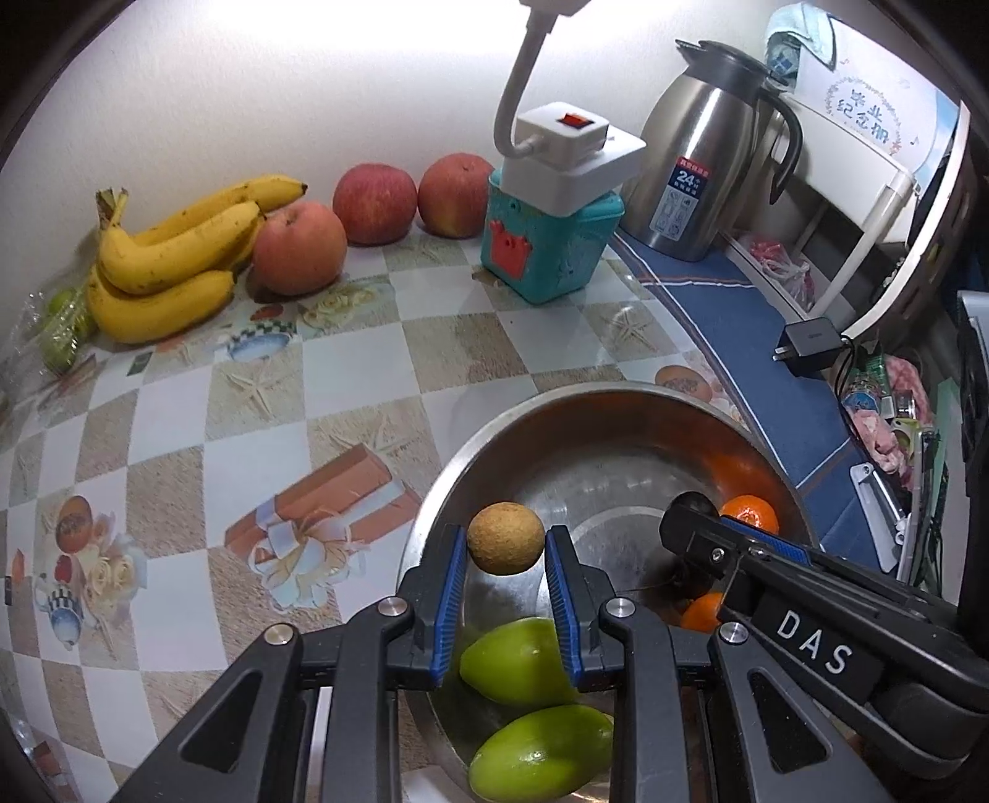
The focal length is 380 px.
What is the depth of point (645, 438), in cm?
20.8
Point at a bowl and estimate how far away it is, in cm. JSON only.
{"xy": [599, 458], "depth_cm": 20.3}
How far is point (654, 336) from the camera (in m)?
0.273
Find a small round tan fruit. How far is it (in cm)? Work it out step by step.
Pixel: (506, 536)
Opposite edges: (506, 502), (506, 574)
Size in pixels = 574 - 502 = 72 px
Actual size: about 2.3 cm
Distance = focal length * actual size / size in pixels = 380 * 2.3 / 72 = 12.1 cm
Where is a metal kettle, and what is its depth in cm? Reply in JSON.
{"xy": [681, 152], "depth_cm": 26.9}
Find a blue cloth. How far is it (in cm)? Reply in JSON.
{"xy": [722, 311], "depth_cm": 32.2}
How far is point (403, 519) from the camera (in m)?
0.173
